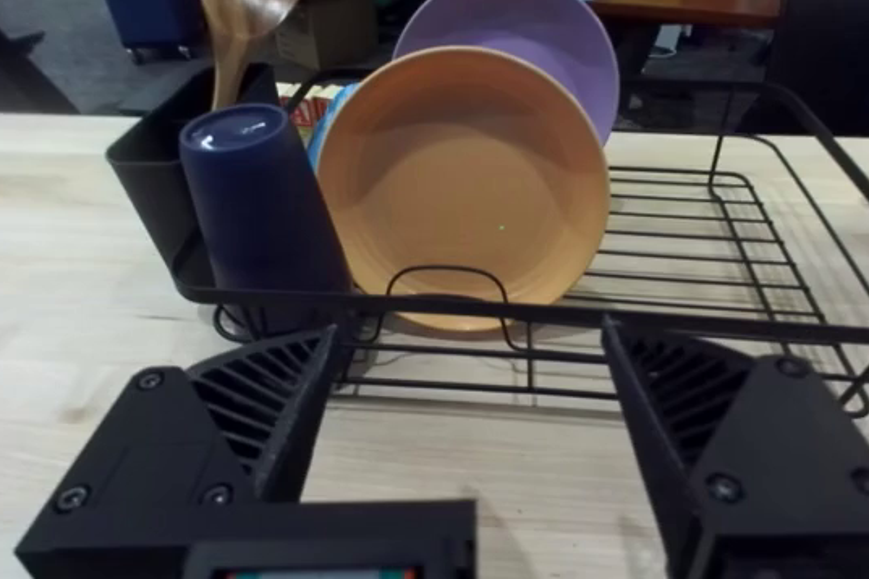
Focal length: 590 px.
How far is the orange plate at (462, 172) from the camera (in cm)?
36.3
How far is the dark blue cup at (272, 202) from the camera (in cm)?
28.3
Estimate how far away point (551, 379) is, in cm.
37.2
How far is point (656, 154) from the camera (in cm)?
59.7
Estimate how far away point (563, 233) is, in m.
0.37
